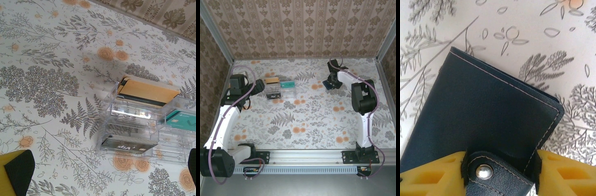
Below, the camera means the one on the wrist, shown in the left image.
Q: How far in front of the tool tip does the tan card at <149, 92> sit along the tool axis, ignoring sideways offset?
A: 156 millimeters
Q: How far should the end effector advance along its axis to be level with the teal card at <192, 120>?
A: 163 millimeters
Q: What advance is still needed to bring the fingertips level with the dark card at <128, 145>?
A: 142 millimeters
